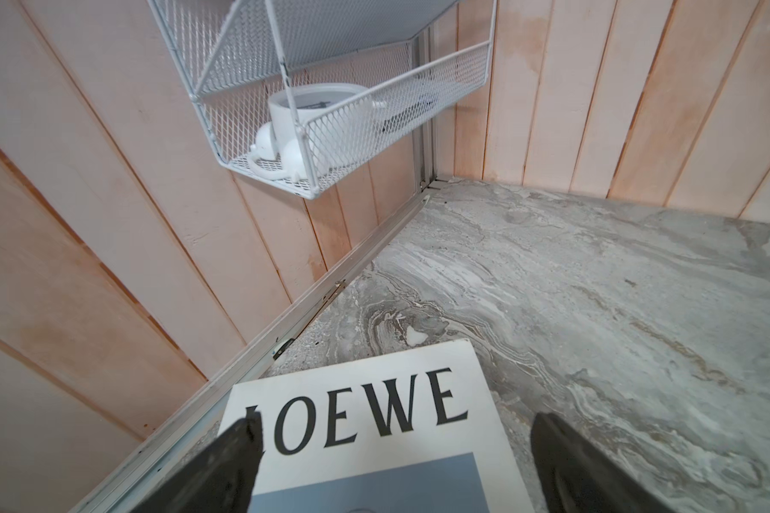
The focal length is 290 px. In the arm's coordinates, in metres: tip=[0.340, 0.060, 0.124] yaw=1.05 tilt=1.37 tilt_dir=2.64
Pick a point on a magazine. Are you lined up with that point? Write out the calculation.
Magazine: pixel (385, 435)
Going straight down, the gripper lands at: (421, 511)
Error right in the image: about -0.022 m
Error up in the image: about 0.038 m
Image right, in the arm's axes = (cos(yaw), sin(yaw)) = (cos(1.05), sin(1.05)) = (0.498, 0.867)
Image up, in the arm's axes = (-sin(yaw), cos(yaw)) = (-0.867, 0.498)
Move = error right * image right + error up * image up = -0.022 * (0.498, 0.867) + 0.038 * (-0.867, 0.498) = (-0.044, 0.000) m
Target = tip + move = (0.340, 0.060) + (-0.044, 0.000) = (0.296, 0.060) m
Length of the move = sqrt((-0.044)^2 + 0.000^2) = 0.044 m
Lined up (within 0.02 m)? 0.044 >= 0.02, so no
